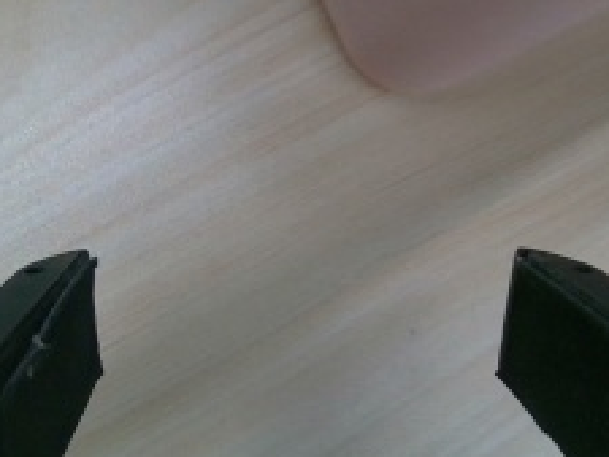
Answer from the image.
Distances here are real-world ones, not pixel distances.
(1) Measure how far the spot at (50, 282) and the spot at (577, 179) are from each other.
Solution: 16.8 cm
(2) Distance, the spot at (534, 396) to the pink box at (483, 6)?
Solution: 13.2 cm
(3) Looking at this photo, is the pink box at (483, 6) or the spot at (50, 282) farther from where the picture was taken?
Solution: the pink box at (483, 6)
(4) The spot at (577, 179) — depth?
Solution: 19.5 cm
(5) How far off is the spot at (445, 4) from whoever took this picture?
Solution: 18.3 cm
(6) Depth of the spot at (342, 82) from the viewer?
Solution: 17.2 cm
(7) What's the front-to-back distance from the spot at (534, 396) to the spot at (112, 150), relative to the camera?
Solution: 5.4 cm
